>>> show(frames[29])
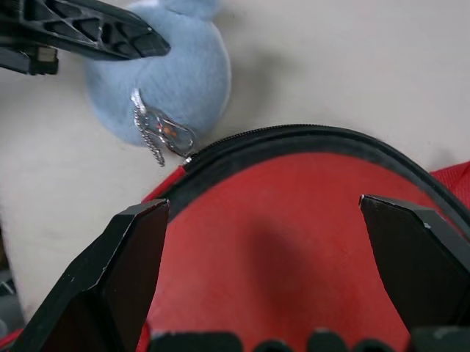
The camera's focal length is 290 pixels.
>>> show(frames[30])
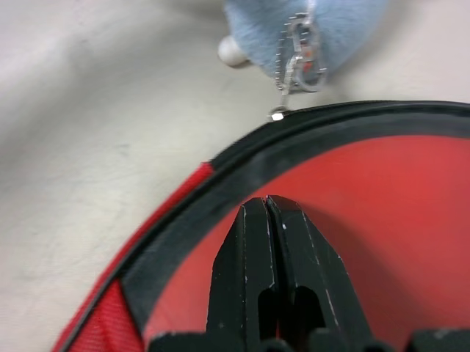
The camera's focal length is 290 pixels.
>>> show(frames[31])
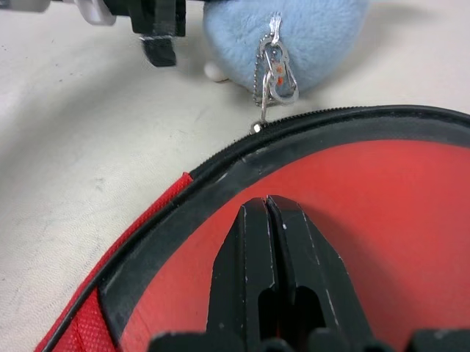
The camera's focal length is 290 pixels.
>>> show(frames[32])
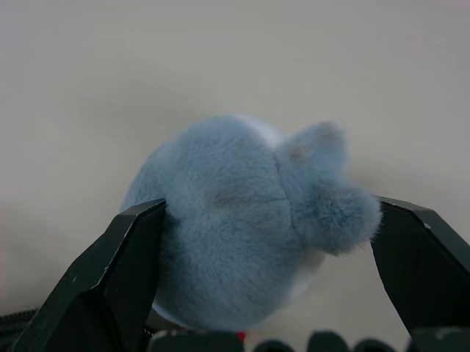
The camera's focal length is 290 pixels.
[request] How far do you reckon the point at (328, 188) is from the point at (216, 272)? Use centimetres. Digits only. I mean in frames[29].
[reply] 7.6
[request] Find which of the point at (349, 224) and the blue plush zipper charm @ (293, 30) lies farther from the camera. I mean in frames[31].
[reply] blue plush zipper charm @ (293, 30)
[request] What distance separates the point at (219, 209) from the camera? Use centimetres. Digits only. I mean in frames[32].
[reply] 8.5
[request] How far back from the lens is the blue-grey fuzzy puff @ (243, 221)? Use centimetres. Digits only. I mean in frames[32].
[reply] 8.3
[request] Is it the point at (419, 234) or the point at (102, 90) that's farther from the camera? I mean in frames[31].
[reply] point at (102, 90)
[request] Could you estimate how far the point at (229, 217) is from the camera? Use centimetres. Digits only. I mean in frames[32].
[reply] 8.4
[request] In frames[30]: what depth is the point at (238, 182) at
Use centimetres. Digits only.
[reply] 10.7
